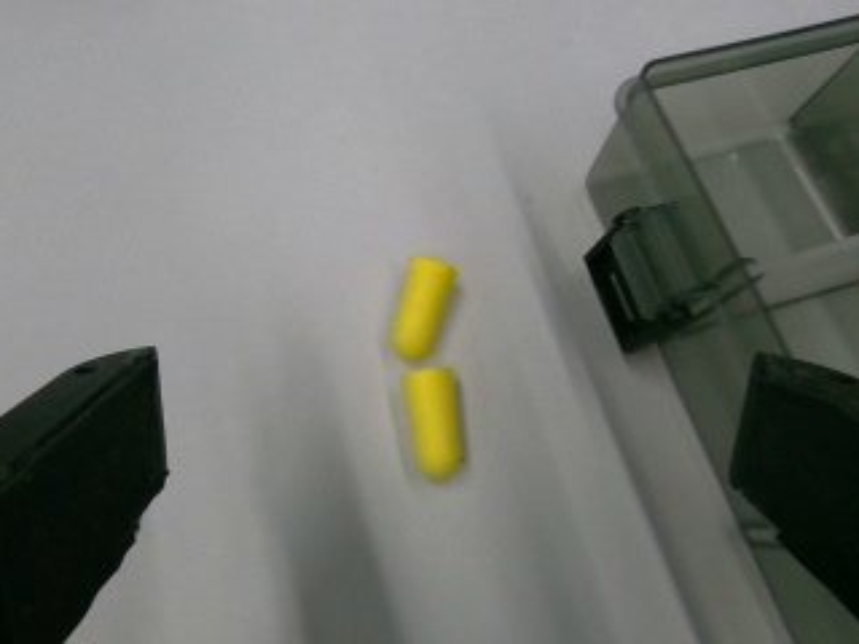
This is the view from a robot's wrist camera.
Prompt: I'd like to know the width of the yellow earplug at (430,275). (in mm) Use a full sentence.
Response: The width of the yellow earplug at (430,275) is 12mm.

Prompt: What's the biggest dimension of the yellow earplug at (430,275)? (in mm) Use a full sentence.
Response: A ruler laid along the yellow earplug at (430,275) would read about 25mm.

